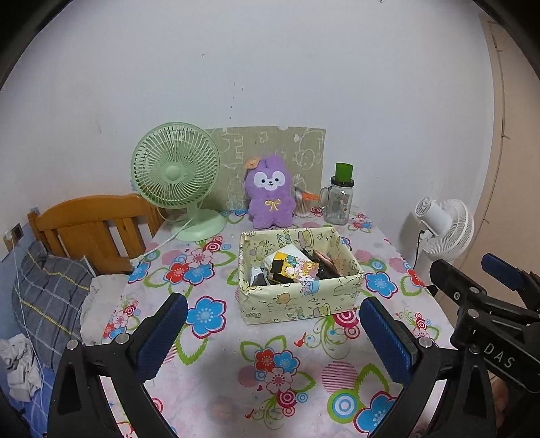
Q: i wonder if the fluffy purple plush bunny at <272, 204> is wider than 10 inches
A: no
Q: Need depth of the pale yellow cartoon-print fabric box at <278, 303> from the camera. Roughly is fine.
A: Approximately 29 centimeters.
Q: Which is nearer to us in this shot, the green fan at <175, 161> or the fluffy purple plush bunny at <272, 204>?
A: It's the green fan.
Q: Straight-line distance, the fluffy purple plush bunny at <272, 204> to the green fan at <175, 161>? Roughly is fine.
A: Just about 29 centimeters.
